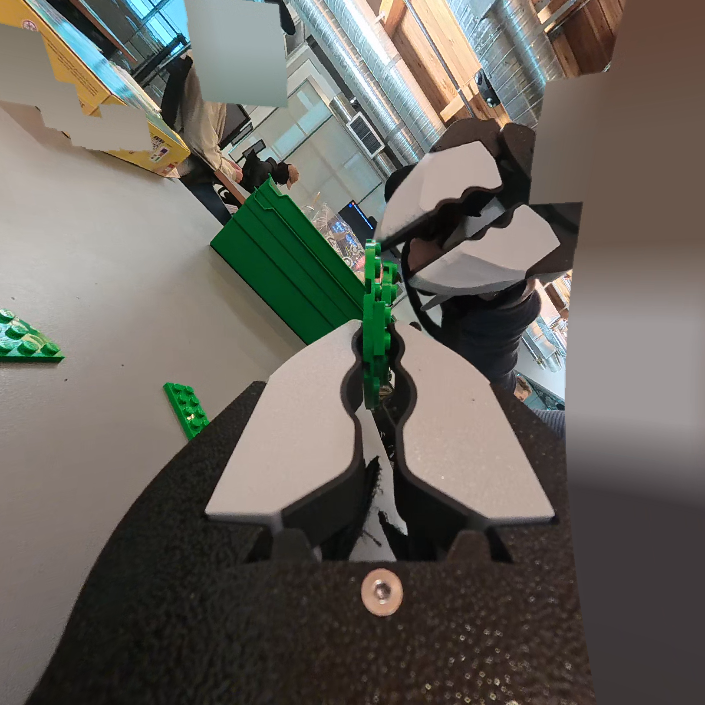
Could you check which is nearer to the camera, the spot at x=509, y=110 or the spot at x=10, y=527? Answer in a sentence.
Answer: The spot at x=10, y=527 is the nearer one.
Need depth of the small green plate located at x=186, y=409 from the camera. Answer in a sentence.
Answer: I'd say 18.6 centimetres.
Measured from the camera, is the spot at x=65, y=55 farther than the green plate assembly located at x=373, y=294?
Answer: Yep
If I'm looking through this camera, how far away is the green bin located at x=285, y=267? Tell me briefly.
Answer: 51.6 centimetres from the camera.
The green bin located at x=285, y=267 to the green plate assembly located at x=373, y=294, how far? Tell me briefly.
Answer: Looks like 43.4 centimetres.
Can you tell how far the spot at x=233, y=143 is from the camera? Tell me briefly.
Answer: Somewhere near 420.9 centimetres.
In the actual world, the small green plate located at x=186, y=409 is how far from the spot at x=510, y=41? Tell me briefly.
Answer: 303.8 centimetres
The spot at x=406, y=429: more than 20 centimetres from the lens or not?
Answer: Nope
